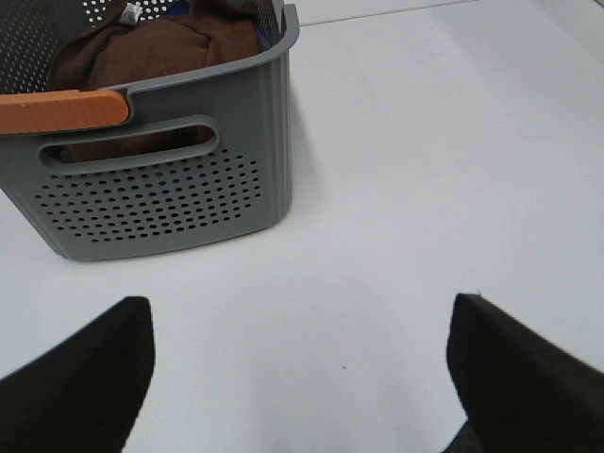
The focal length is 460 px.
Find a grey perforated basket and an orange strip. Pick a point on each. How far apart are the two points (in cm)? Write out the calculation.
Grey perforated basket: at (219, 189), depth ≈ 38.4 cm
Orange strip: at (70, 109), depth ≈ 28.0 cm
Difference across the image ≈ 8.3 cm
Depth difference = 38.4 − 28.0 = 10.4 cm
Total distance = √(difference across the image² + depth difference²) = √(8.3² + 10.4²) = 13.3 cm
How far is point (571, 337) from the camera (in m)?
0.378
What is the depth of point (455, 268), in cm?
42.2
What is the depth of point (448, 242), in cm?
44.2
